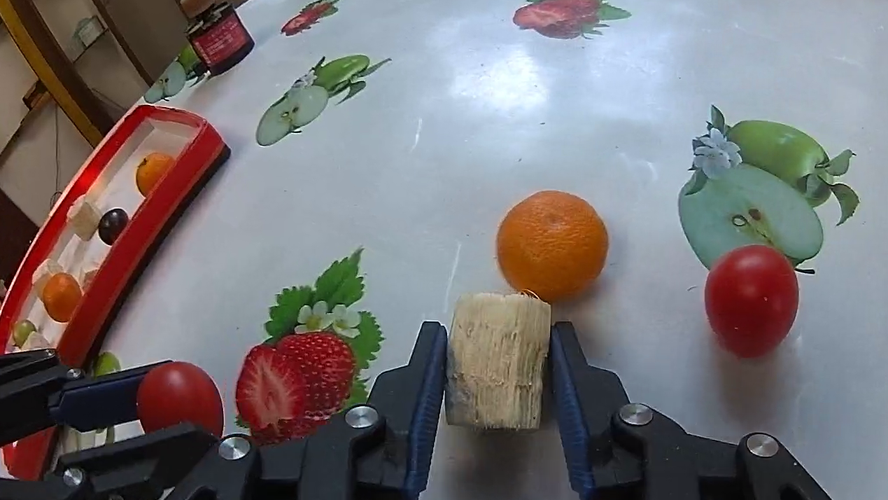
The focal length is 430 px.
1. I'm about to grab the large orange at (551, 242). How wide is it (cm)? Answer in JSON.
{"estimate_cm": 3.4}
2. For the large orange at (551, 242) and the red tomato at (753, 283), which is farther from the camera? Answer in JSON.
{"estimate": "large orange"}
